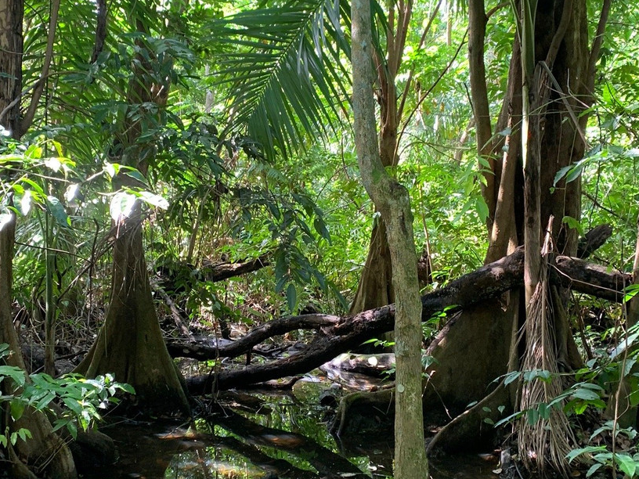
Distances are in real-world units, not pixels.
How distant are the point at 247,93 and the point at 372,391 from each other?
128 inches

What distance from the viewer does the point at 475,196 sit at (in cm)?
505

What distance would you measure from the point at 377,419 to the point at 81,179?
12.7 feet

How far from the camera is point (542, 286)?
224 inches

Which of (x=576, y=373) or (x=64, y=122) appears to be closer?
(x=576, y=373)

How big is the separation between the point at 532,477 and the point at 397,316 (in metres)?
3.00

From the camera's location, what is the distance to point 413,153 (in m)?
11.8

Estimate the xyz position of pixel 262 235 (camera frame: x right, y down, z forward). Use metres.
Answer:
(-0.66, -0.04, 7.94)

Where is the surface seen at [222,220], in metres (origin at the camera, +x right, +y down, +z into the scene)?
(-1.19, -0.23, 8.43)

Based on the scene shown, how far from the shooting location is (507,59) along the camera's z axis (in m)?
9.33

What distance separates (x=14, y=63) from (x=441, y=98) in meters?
9.86

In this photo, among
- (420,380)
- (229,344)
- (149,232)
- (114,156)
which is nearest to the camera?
(420,380)

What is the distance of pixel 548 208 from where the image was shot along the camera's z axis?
6.36m

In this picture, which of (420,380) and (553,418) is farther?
(553,418)

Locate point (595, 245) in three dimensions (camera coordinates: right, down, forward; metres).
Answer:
(2.76, 0.06, 7.06)

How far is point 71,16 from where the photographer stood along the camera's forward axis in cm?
558

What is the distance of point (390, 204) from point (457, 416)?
11.9 ft

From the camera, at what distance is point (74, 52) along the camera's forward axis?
574cm

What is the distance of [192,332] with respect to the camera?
9.26 meters

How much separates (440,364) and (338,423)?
3.73 ft

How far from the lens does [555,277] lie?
6037 millimetres

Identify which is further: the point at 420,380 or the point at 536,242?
the point at 536,242

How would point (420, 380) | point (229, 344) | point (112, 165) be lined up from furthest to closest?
1. point (229, 344)
2. point (420, 380)
3. point (112, 165)
